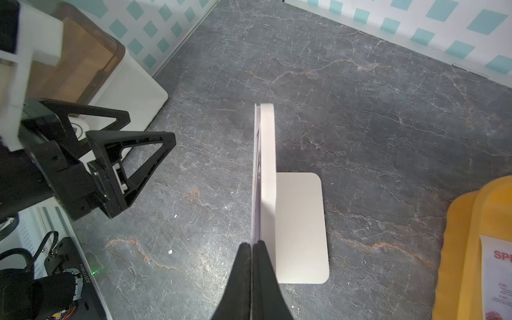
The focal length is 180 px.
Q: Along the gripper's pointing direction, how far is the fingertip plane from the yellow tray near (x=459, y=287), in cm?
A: 5.5 cm or so.
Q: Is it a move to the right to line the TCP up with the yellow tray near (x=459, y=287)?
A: yes
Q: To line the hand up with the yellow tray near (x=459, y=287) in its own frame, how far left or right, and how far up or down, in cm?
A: The gripper should go 22.8 cm right and 12.2 cm down.
